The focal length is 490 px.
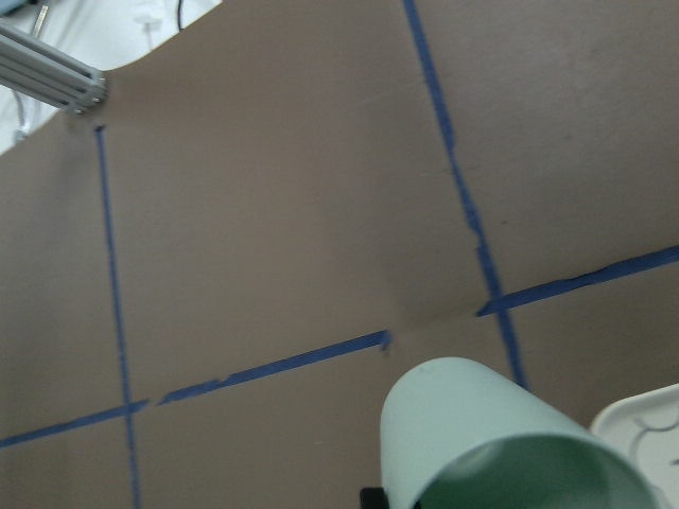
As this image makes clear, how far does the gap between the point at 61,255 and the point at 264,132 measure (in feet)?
1.05

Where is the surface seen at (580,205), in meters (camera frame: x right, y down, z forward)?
(0.169, -0.034, 0.345)

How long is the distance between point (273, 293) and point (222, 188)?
12.8 centimetres

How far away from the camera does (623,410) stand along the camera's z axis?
0.31 m

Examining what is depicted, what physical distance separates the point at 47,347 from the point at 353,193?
0.44 meters

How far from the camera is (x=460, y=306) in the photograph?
373mm

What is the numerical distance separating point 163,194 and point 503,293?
371mm

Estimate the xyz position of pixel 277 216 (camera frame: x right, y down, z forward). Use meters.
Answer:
(-0.060, -0.034, 0.463)

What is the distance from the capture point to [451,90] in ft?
1.31

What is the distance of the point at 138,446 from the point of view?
1.648 ft

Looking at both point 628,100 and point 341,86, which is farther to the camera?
point 341,86

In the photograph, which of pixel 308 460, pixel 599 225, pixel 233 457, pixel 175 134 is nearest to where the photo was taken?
pixel 599 225

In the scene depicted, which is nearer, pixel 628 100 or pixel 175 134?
pixel 628 100

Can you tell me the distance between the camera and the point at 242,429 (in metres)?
0.45

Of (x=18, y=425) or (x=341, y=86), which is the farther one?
(x=18, y=425)

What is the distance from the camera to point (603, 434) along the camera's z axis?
0.31 meters

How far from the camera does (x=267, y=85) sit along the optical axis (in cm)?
49.1

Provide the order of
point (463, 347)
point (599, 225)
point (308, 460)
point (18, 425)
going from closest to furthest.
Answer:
point (599, 225), point (463, 347), point (308, 460), point (18, 425)

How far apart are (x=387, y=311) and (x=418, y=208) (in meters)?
0.09

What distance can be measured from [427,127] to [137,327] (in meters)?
0.36

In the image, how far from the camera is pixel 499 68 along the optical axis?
0.39 metres

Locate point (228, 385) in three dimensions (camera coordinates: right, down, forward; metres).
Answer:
(-0.105, 0.125, 0.461)

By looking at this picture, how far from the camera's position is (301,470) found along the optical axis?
1.357ft
